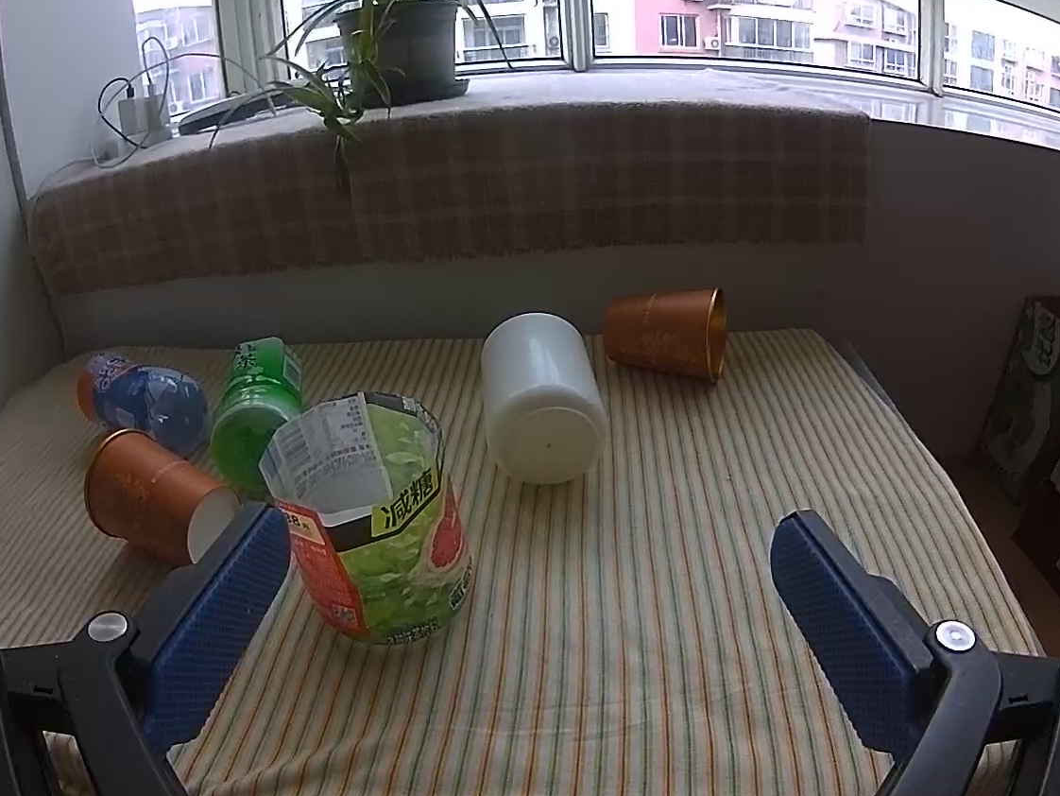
<question>What's the white cup at (543, 396)'s width in cm?</question>
<answer>6.8</answer>
<question>Of the brown paper cup at (159, 508) and the cut green bottle cup at (376, 522), which lies nearer to the camera?</question>
<answer>cut green bottle cup</answer>
